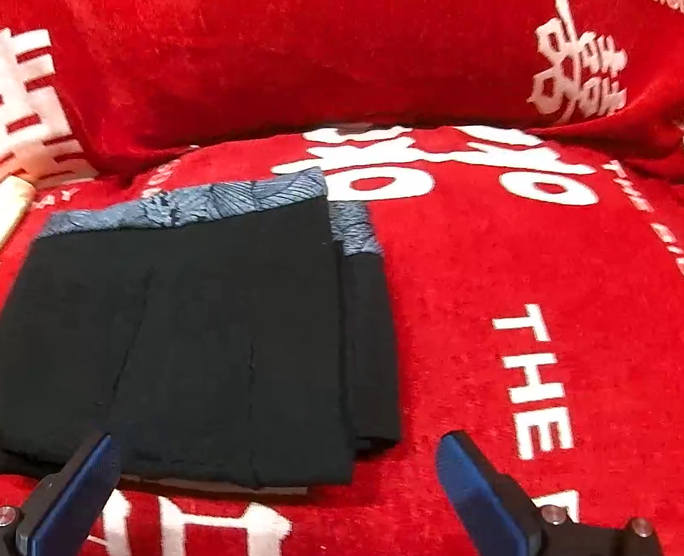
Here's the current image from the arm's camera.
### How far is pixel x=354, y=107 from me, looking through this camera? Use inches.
I'd say 17.3 inches.

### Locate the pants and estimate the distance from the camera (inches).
x=196, y=339, 7.2 inches

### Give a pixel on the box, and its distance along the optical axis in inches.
I'd need a view that shows the box, and this one doesn't.

